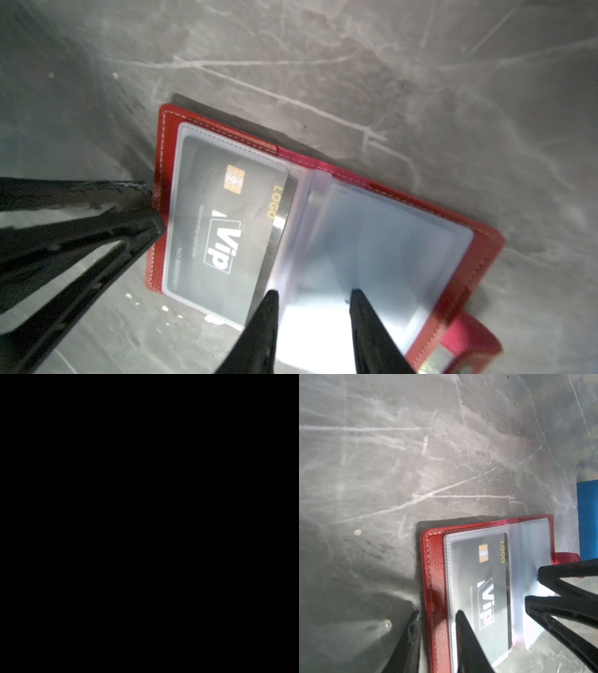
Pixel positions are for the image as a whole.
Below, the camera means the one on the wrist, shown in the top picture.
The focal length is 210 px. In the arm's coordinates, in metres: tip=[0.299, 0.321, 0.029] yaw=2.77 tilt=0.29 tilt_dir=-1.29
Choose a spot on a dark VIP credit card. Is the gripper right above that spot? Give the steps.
Dark VIP credit card: pixel (226, 220)
Where the gripper would land: (313, 283)
Error right in the image ≈ -0.044 m
Error up in the image ≈ 0.029 m
Image right, in the arm's axes = (cos(yaw), sin(yaw)) = (cos(2.77), sin(2.77)) = (-0.932, 0.363)
Image up, in the arm's axes = (-sin(yaw), cos(yaw)) = (-0.363, -0.932)
Move = error right * image right + error up * image up = -0.044 * (-0.932, 0.363) + 0.029 * (-0.363, -0.932) = (0.030, -0.043) m
Goal = tip + move = (0.299, 0.321) + (0.030, -0.043) = (0.329, 0.278) m
Length of the move = sqrt(0.030^2 + (-0.043)^2) = 0.052 m
Lined up (within 0.02 m)? 0.052 >= 0.02, so no
